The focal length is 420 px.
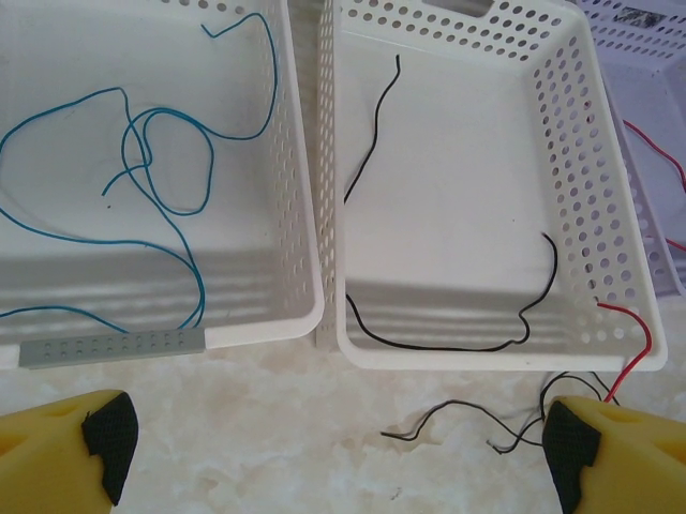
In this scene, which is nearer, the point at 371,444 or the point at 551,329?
the point at 371,444

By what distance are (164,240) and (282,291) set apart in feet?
0.30

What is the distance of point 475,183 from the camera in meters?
0.40

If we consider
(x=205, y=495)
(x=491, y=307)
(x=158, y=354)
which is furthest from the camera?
(x=491, y=307)

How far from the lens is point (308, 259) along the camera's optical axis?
246mm

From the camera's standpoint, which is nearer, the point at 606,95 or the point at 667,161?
the point at 606,95

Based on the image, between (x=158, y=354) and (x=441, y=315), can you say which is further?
(x=441, y=315)

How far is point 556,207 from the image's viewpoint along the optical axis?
0.40m

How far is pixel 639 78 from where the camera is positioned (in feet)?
1.76

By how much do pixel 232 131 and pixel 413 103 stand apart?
0.18m

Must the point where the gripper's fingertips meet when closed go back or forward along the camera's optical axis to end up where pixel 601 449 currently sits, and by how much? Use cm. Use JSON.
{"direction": "back", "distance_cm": 1.9}

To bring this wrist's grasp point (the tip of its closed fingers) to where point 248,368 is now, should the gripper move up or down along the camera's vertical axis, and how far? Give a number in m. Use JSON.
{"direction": "down", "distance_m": 0.041}

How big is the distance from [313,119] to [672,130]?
18.73 inches

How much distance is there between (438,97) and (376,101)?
70 millimetres

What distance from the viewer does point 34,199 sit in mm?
280

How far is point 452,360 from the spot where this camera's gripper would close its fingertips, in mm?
172

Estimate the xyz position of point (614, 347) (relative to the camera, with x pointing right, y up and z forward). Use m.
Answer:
(0.222, -0.069, 0.333)

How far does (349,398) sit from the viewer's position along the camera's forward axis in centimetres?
30.7

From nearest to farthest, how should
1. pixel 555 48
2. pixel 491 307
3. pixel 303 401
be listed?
pixel 303 401 → pixel 491 307 → pixel 555 48

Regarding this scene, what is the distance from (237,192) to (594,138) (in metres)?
0.32

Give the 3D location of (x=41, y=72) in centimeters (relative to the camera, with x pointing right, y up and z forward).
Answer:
(-21.6, 13.8, 30.6)

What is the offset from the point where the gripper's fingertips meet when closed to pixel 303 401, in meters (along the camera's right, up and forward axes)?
(-0.023, -0.065, 0.203)

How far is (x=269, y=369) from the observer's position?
296mm

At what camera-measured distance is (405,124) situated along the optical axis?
0.39 m

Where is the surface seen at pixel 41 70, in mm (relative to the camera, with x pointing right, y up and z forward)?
(-216, 140, 306)

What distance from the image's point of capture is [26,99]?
0.30 meters

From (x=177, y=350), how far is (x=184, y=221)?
128 mm
